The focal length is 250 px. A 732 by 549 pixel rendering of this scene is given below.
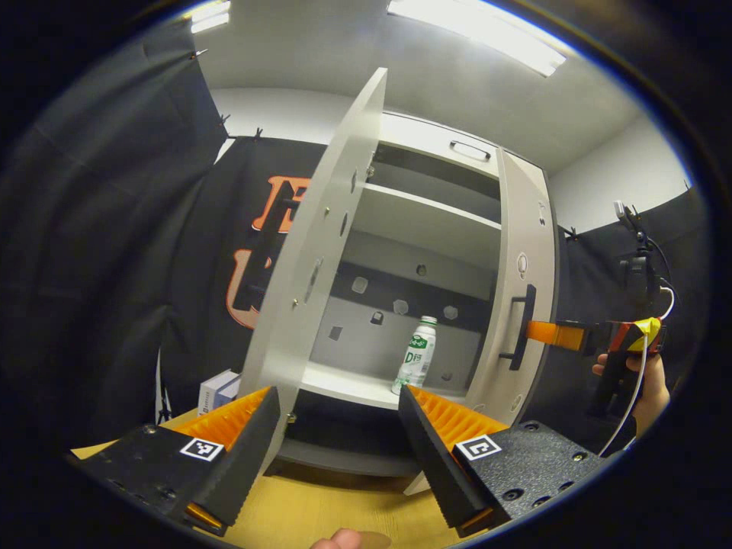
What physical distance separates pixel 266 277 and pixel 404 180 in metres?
0.610

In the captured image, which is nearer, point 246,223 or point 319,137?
point 246,223

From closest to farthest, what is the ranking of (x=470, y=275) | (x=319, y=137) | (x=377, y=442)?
(x=377, y=442), (x=470, y=275), (x=319, y=137)

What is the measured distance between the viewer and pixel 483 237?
0.550 meters

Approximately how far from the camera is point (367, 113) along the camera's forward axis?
0.266 m

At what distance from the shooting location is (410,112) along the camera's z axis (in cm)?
144.5

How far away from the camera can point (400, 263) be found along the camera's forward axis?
2.349ft

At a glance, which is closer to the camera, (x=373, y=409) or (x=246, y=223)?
(x=373, y=409)

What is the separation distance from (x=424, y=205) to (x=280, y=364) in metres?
0.440

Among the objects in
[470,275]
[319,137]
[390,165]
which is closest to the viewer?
[390,165]

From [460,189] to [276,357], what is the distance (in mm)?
654

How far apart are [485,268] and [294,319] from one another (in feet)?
2.310

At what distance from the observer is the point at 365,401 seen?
1.289ft

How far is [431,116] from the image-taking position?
1.395 metres

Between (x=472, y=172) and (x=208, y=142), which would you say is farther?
(x=208, y=142)

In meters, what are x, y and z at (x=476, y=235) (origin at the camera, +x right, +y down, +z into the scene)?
(0.275, -0.109, 0.550)

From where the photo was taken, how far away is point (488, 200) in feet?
2.028

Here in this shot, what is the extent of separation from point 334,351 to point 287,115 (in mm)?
1586

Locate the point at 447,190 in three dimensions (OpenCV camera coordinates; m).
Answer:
(0.239, -0.272, 0.633)

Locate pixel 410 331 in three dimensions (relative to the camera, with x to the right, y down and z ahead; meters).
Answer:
(0.132, 0.187, 0.685)

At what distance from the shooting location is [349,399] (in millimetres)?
389

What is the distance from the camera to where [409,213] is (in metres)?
0.541

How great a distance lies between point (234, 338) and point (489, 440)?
93.5cm
